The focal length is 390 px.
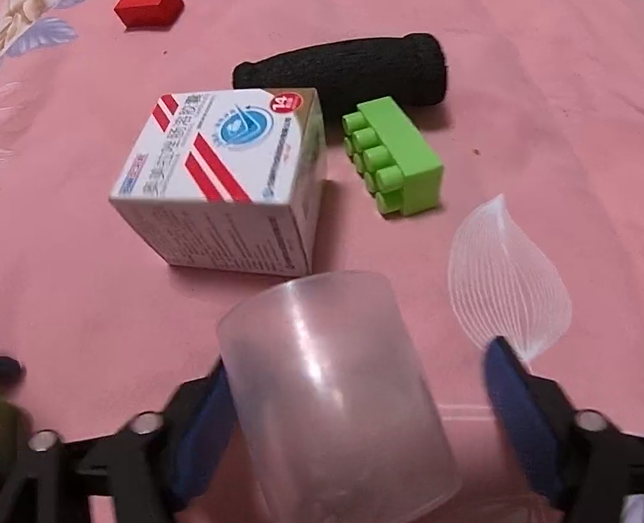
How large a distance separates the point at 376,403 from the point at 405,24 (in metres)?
0.19

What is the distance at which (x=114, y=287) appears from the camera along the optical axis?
127 millimetres

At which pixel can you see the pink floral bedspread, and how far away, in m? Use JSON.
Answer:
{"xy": [593, 87], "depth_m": 0.167}

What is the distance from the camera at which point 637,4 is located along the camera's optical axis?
0.765ft

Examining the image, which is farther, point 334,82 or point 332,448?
point 334,82

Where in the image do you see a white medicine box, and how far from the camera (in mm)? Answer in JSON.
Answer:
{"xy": [226, 179], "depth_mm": 94}

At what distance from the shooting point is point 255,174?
94 millimetres

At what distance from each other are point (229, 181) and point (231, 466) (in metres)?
0.08

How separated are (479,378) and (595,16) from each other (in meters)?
0.30

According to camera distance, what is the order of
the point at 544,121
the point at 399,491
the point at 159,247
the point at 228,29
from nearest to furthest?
the point at 399,491, the point at 159,247, the point at 544,121, the point at 228,29

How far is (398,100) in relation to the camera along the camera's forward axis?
0.14 m

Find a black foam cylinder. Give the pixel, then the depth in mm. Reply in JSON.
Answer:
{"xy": [346, 71], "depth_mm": 134}

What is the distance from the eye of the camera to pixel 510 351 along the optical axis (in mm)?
98

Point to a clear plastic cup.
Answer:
(337, 403)

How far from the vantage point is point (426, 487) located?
69 mm

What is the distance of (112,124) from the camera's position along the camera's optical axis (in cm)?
15.7

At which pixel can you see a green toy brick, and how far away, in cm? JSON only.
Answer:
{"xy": [394, 166], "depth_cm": 12.0}

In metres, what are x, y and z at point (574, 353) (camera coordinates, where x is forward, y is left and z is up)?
(0.109, -0.085, -0.033)

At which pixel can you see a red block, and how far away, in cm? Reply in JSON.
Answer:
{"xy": [147, 6], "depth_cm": 17.5}

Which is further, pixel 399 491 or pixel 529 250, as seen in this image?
pixel 529 250

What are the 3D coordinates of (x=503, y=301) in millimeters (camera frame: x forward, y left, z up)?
(119, -60, -14)

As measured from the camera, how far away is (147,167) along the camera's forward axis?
0.10m

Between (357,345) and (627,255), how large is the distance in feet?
0.41
